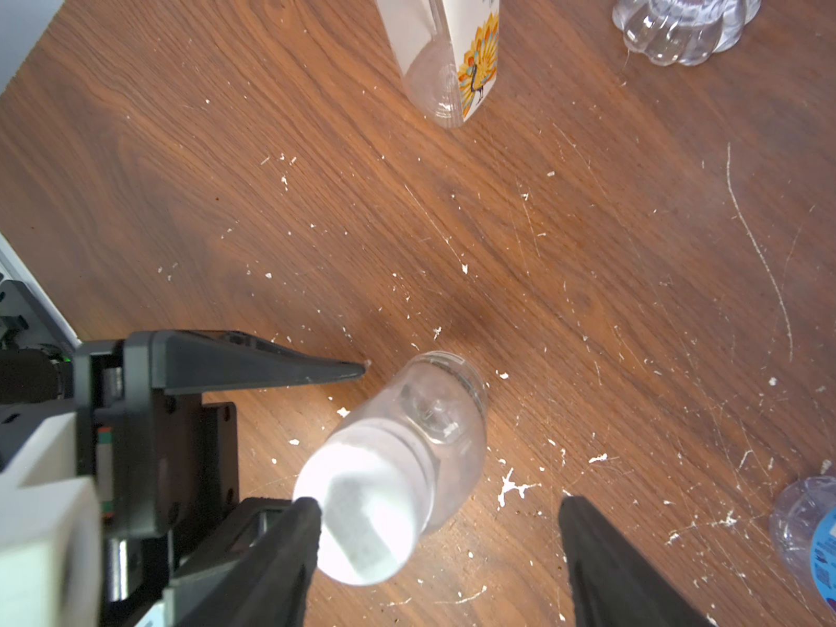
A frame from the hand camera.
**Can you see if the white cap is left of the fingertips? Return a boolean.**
True

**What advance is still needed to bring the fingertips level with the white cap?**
1.0 cm

